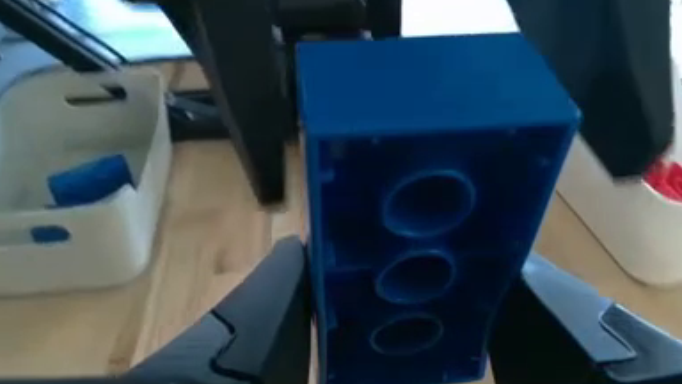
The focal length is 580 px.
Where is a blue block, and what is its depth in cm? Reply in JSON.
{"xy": [441, 114], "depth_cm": 6.5}
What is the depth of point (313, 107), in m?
0.066
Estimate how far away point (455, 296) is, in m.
0.089
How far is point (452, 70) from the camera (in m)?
0.070
